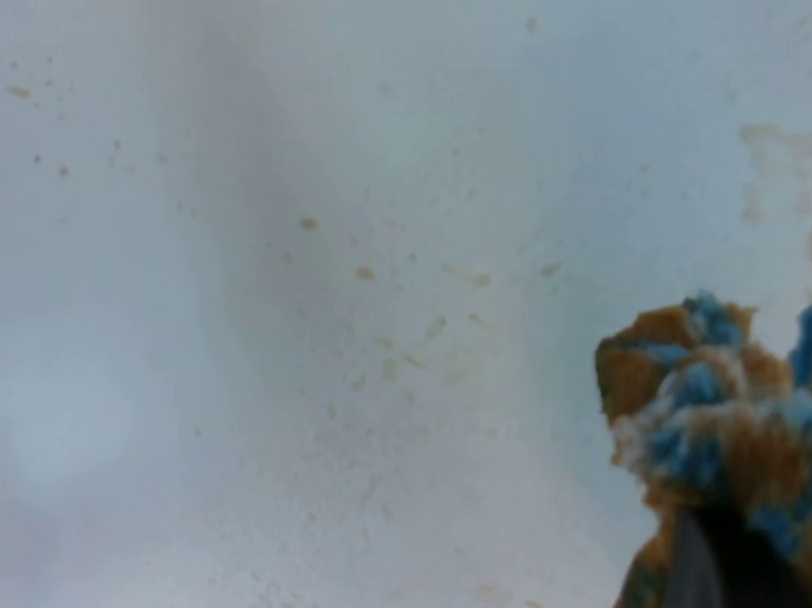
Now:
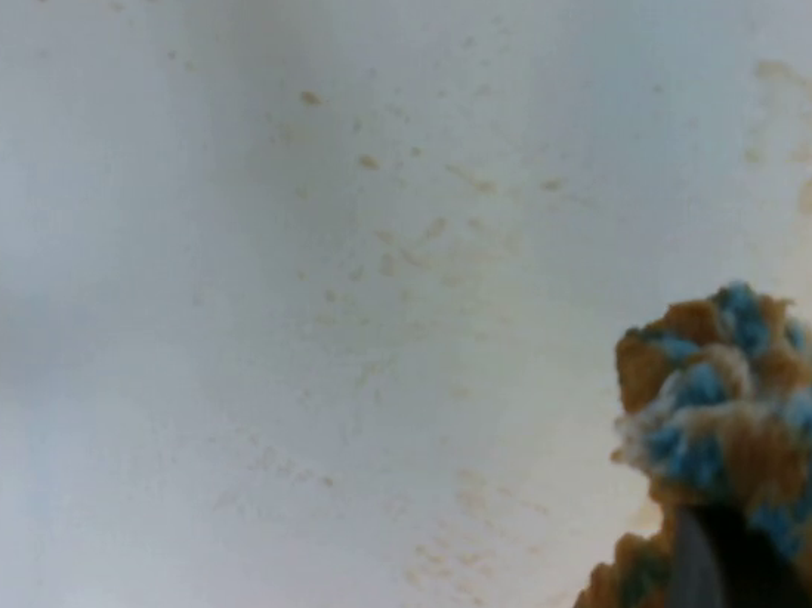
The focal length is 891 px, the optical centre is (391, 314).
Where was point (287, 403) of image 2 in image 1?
[292, 530]
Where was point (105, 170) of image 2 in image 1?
[115, 316]
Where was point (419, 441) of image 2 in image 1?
[432, 558]
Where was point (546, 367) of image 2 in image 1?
[562, 460]
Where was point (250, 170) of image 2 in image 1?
[250, 297]
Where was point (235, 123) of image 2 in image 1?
[236, 255]
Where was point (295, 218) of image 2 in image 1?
[294, 337]
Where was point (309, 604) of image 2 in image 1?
out of view
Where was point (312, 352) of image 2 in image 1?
[316, 472]
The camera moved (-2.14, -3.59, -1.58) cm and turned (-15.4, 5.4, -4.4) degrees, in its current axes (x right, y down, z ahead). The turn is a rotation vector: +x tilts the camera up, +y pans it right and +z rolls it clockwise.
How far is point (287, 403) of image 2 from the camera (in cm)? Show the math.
Same point in image 1: (292, 530)
Lens distortion: small
With the camera's turn undone = (292, 530) rotated by (15.4, -5.4, 4.4) degrees = (202, 277)
Shift in y = 277 - 403 = -126 px
Pixels from centre = 277 - 314 = -37 px
Depth = (focal length * move down - pixels from centre * move ahead) / shift = (891 * (-3.59) - (-37) * (-1.58)) / (-126) = (-3198.69 - 58.46) / (-126) = -3257.15 / (-126) = 25.9 cm
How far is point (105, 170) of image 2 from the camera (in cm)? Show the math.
Same point in image 1: (115, 316)
Lens distortion: small
With the camera's turn undone = (115, 316) rotated by (15.4, -5.4, 4.4) degrees = (16, 40)
Shift in y = 40 - 170 = -130 px
Pixels from centre = 40 - 314 = -274 px
Depth = (focal length * move down - pixels from centre * move ahead) / shift = (891 * (-3.59) - (-274) * (-1.58)) / (-130) = (-3198.69 - 432.92) / (-130) = -3631.61 / (-130) = 27.9 cm
